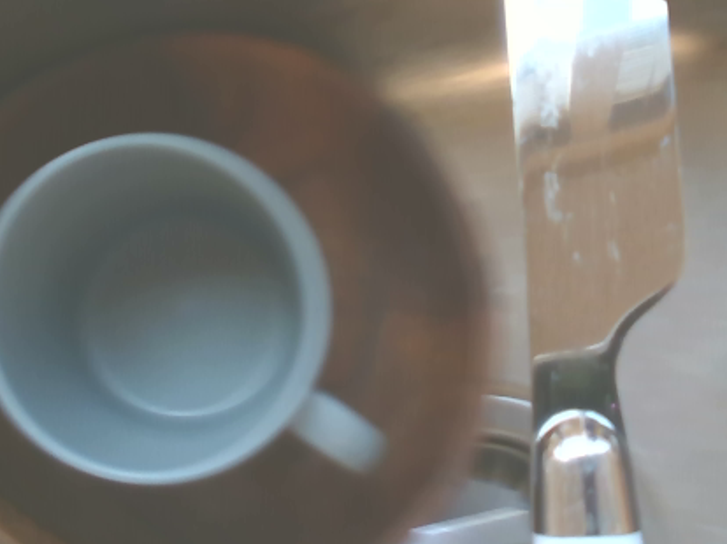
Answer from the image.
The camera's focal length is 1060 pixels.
Work out how far the grey mug @ [151, 307] is from the camera's viewpoint.
13.6 inches
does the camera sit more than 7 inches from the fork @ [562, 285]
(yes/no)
Not in the image
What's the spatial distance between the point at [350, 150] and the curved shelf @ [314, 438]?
Not in view
Find the brown bowl and give the pixel.
[406, 334]
